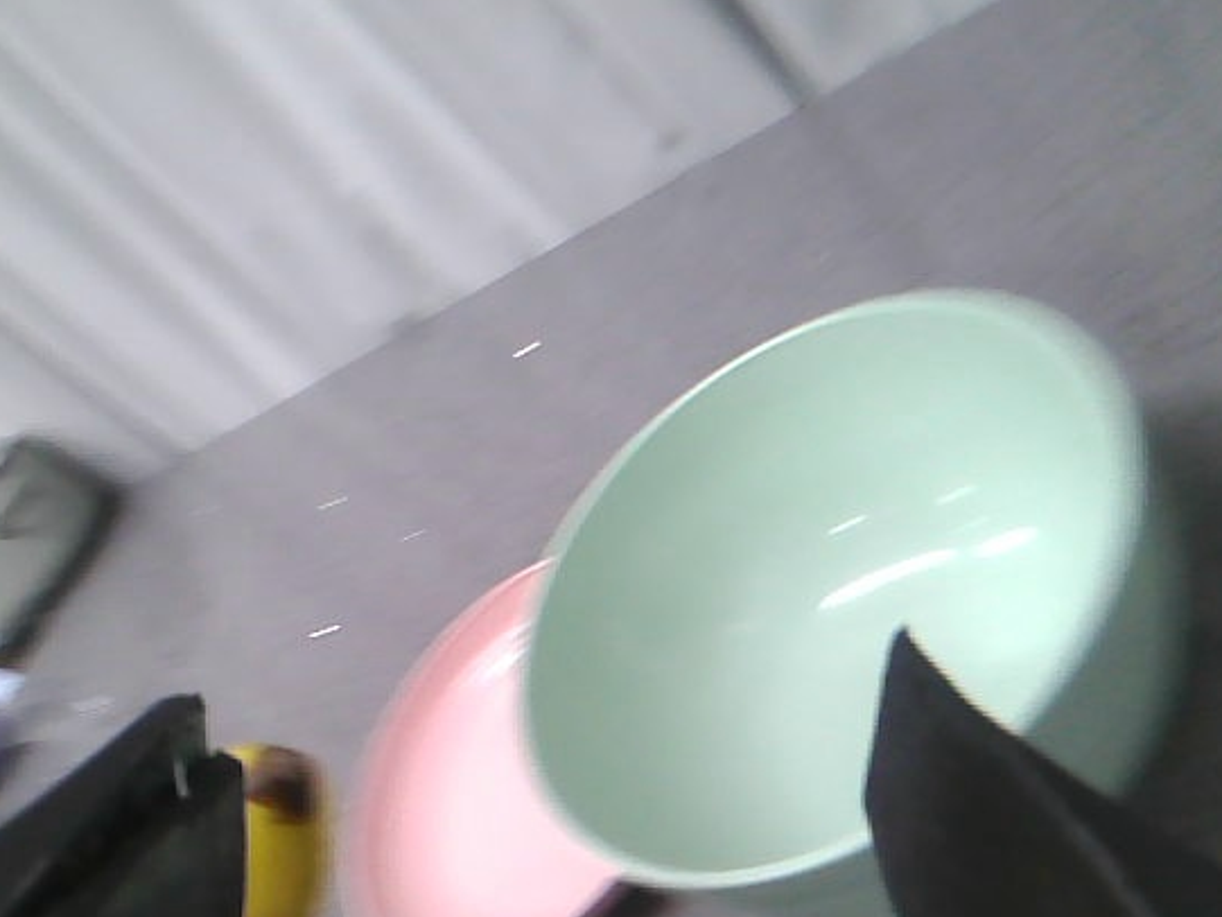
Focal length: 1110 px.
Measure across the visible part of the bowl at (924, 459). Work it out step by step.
Actual span ≈ 18.2 cm
Opposite edges: (550, 795), (1146, 445)
Apparent span = √((1146 − 550)² + (795 − 445)²) = 691 px
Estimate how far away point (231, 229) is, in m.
0.990
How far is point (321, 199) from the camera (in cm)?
93.3
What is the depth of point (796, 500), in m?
0.405
